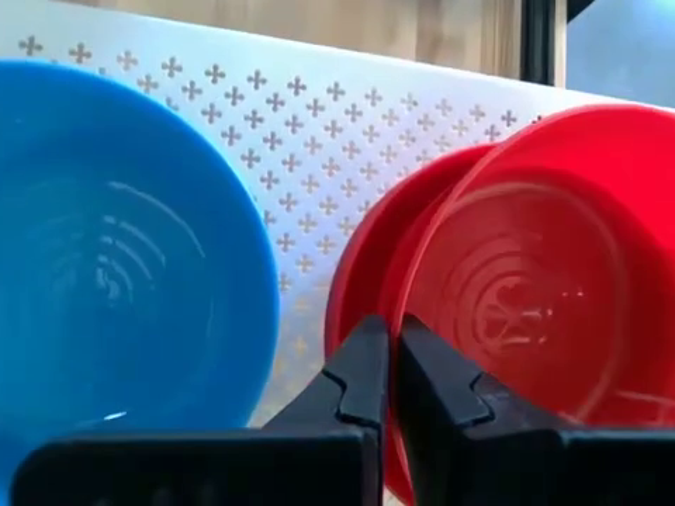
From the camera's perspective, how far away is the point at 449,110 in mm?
180

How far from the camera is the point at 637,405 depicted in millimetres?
144

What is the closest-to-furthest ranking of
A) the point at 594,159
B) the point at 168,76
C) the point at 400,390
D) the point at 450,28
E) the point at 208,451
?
the point at 208,451
the point at 400,390
the point at 594,159
the point at 168,76
the point at 450,28

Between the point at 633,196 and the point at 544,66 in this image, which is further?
the point at 544,66

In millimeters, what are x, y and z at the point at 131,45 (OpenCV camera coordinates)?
(-71, -71, 158)

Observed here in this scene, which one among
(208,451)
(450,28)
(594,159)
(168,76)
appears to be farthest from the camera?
(450,28)

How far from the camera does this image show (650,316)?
0.147m

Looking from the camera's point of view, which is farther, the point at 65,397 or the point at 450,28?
the point at 450,28

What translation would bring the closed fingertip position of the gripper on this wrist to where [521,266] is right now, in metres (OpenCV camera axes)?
(0.044, -0.015, 0.032)

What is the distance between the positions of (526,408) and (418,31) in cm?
35.6

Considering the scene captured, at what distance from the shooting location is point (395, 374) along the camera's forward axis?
3.51 inches

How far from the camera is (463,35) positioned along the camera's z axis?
0.366 metres

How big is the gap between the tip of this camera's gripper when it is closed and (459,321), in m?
0.037

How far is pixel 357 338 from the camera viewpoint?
0.292 ft

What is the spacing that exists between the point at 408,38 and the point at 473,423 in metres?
0.354

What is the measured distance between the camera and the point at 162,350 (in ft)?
0.485

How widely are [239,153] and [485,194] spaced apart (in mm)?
85

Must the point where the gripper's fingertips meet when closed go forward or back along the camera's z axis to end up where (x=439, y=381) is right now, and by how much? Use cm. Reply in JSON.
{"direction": "back", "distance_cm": 3.8}

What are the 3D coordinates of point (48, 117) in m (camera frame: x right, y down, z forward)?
(-0.077, -0.036, 0.122)

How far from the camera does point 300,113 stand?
0.549 ft

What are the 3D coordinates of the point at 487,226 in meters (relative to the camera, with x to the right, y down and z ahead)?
(0.045, -0.008, 0.137)

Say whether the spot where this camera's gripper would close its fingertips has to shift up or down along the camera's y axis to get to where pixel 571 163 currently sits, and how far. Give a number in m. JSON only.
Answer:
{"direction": "up", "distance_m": 0.045}

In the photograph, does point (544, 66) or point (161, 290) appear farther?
point (544, 66)

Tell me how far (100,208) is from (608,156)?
0.502ft

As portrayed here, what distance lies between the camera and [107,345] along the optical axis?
14.7 cm

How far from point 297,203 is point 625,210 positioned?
10.8 cm

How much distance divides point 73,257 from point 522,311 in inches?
5.60
